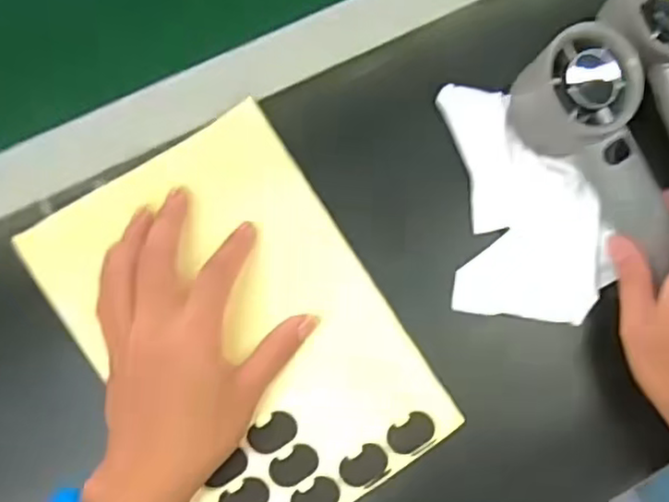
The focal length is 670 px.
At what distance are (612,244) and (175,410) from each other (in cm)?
25.4

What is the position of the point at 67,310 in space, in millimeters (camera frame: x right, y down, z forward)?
(-142, 37, 394)

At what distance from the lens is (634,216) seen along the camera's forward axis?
1.220 feet

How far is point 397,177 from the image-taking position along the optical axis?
1.563 ft

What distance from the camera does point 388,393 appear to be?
0.377 m

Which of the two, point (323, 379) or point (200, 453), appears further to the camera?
point (323, 379)

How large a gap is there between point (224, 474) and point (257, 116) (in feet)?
0.669

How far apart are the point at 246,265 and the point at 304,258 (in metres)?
0.033

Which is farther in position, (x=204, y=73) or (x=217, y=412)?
(x=204, y=73)

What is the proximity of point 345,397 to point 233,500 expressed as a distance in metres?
0.083

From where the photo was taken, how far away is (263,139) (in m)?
0.411

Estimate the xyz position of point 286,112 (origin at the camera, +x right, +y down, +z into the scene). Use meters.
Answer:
(-0.025, -0.079, 0.433)

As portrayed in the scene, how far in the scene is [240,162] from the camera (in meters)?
0.408

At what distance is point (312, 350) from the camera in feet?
1.273

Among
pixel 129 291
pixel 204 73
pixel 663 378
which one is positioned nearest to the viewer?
pixel 663 378

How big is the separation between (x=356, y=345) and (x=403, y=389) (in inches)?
1.47

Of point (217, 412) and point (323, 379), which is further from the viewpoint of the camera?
point (323, 379)

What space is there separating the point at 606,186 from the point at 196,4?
1.802ft

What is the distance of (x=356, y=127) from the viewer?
1.479 feet

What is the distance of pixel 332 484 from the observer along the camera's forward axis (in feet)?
1.203

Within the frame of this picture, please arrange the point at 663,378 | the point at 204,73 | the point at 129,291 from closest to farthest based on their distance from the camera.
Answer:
the point at 663,378 → the point at 129,291 → the point at 204,73

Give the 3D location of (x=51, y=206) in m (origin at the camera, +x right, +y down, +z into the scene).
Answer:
(-0.152, -0.019, 0.411)

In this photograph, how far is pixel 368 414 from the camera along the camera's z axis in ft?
1.230
